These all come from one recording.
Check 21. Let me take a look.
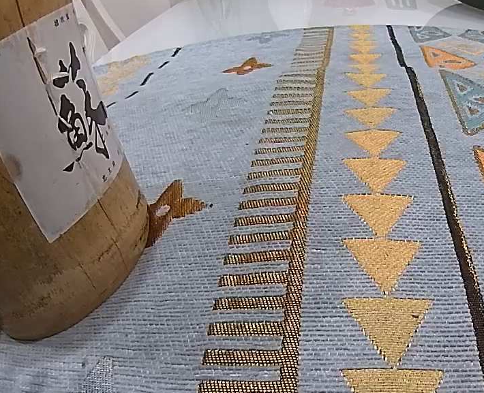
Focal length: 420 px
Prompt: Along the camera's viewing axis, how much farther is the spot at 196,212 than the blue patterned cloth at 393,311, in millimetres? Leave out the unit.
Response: 68

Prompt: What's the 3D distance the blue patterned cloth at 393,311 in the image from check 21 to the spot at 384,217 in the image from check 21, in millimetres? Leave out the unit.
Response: 49

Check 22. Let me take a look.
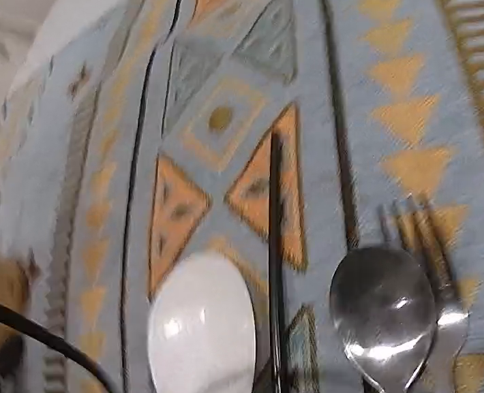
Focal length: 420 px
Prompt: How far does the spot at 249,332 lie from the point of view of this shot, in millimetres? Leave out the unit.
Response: 168

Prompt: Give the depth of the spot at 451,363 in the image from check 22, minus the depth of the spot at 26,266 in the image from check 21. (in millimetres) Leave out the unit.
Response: -28

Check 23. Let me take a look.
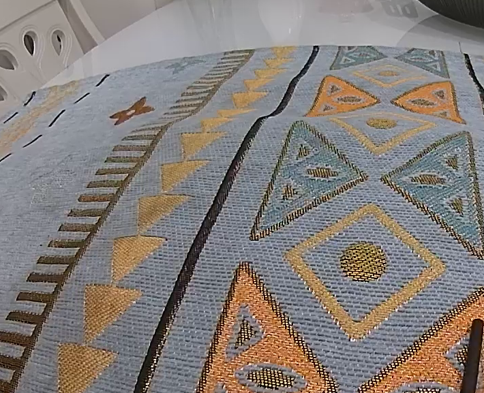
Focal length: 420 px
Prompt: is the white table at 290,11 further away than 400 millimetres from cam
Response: yep

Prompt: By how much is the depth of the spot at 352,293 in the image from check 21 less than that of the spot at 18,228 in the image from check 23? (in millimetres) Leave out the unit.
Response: 90

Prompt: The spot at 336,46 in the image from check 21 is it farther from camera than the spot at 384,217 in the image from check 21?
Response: yep

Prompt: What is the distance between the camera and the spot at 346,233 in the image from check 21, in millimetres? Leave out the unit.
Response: 163

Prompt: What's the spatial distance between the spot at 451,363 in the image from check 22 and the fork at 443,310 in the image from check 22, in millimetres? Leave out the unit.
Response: 19

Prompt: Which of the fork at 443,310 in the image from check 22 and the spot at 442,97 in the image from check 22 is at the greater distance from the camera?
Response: spot at 442,97 in the image from check 22

